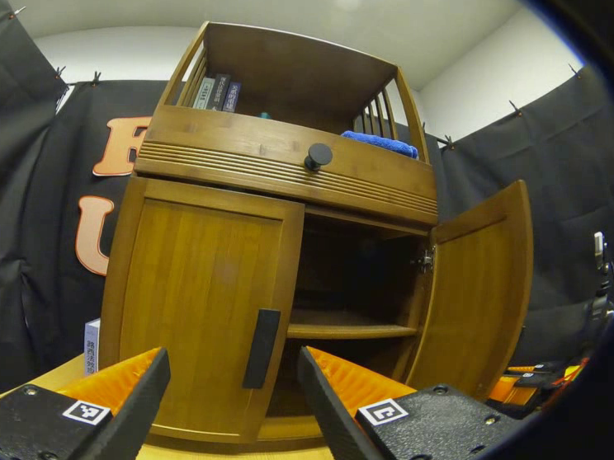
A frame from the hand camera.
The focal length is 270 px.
[request] Quick one: depth of the surface at column 192, row 352? (in centimeters) No need to be exact.
[reply] 33 centimeters
[request] What is the distance between the camera and the surface at column 29, row 123? (in centimeters) No need to be exact.
[reply] 49 centimeters
[request] Please compute the straight-line distance between the surface at column 404, row 61 and the surface at column 213, row 368. (in centimeters) No need to be exact.
[reply] 252 centimeters
[request] Determine whether the surface at column 213, row 368 or the surface at column 377, row 147 is closer to the camera.
[reply] the surface at column 213, row 368
